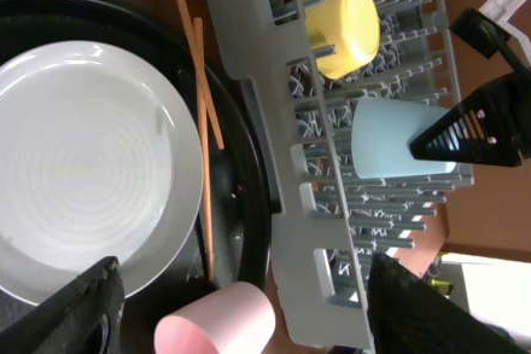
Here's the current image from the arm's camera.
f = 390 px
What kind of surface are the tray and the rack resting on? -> A brown tabletop
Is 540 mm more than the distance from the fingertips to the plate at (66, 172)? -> yes
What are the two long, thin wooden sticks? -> Chopsticks
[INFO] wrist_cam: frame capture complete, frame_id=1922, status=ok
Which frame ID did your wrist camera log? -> The logged frame ID is 1922.
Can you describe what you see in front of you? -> A white plate and a pair of wooden chopsticks are on a round black tray, with a pink cup lying on its side at the tray's edge. Next to it is a grey dish rack holding a yellow cup and a light blue cup. Black gripper fingers show at the bottom of the view, and another black gripper is at the light blue cup.
